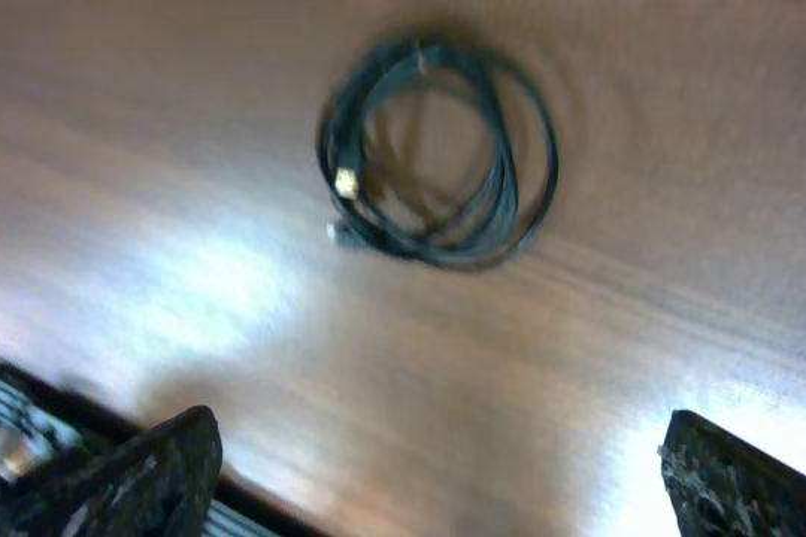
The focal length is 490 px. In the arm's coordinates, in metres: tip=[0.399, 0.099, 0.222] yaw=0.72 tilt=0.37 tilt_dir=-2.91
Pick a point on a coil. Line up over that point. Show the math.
Coil: pixel (484, 224)
Spot straight below the gripper: (565, 234)
Gap right in the picture ≈ -0.053 m
Gap up in the picture ≈ 0.004 m
Picture right, in the arm's axes = (cos(yaw), sin(yaw)) = (cos(0.72), sin(0.72)) = (0.752, 0.659)
Picture up, in the arm's axes = (-sin(yaw), cos(yaw)) = (-0.659, 0.752)
Move = gap right × picture right + gap up × picture up = -0.053 × (0.752, 0.659) + 0.004 × (-0.659, 0.752) = (-0.042, -0.032) m
New position = tip + move = (0.399, 0.099) + (-0.042, -0.032) = (0.357, 0.067) m
Length of the move = √((-0.042)² + (-0.032)²) = 0.053 m
Lined up already (within 0.02 m)? 0.053 ≥ 0.02, so no
